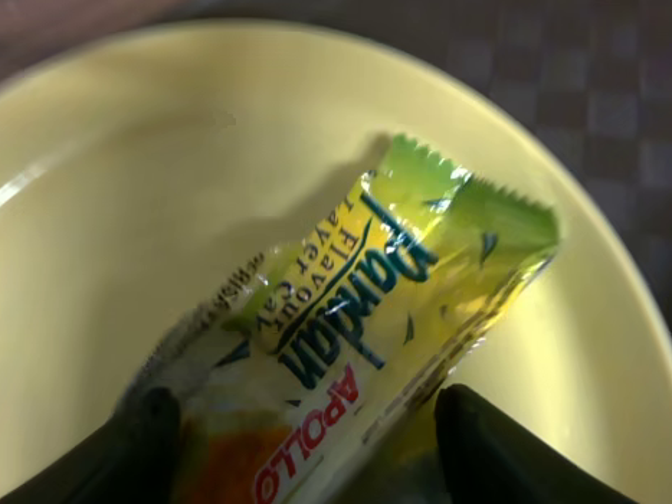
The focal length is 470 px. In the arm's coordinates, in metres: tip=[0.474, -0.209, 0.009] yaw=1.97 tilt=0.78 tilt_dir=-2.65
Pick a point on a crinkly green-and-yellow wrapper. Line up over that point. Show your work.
Crinkly green-and-yellow wrapper: at (337, 324)
Going straight down, the gripper lands at: (299, 411)
Offset right in the image ≈ 0.007 m
Offset up in the image ≈ 0.018 m
Image right, in the arm's axes = (cos(yaw), sin(yaw)) = (cos(1.97), sin(1.97)) = (-0.389, 0.921)
Image up, in the arm's axes = (-sin(yaw), cos(yaw)) = (-0.921, -0.389)
Move = offset right × image right + offset up × image up = 0.007 × (-0.389, 0.921) + 0.018 × (-0.921, -0.389) = (-0.019, -0.001) m
New position = tip + move = (0.474, -0.209) + (-0.019, -0.001) = (0.455, -0.210) m
Distance to move = √((-0.019)² + (-0.001)²) = 0.019 m
Lined up to begin with (within 0.02 m)? 0.019 < 0.02, so yes
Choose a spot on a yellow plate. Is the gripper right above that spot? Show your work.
Yellow plate: at (161, 156)
Going straight down, the gripper lands at: (299, 411)
Offset right in the image ≈ -0.037 m
Offset up in the image ≈ 0.062 m
Image right, in the arm's axes = (cos(yaw), sin(yaw)) = (cos(1.97), sin(1.97)) = (-0.389, 0.921)
Image up, in the arm's axes = (-sin(yaw), cos(yaw)) = (-0.921, -0.389)
Move = offset right × image right + offset up × image up = -0.037 × (-0.389, 0.921) + 0.062 × (-0.921, -0.389) = (-0.043, -0.058) m
New position = tip + move = (0.474, -0.209) + (-0.043, -0.058) = (0.431, -0.267) m
Distance to move = √((-0.043)² + (-0.058)²) = 0.072 m
Lined up (within 0.02 m)? 0.072 ≥ 0.02, so no
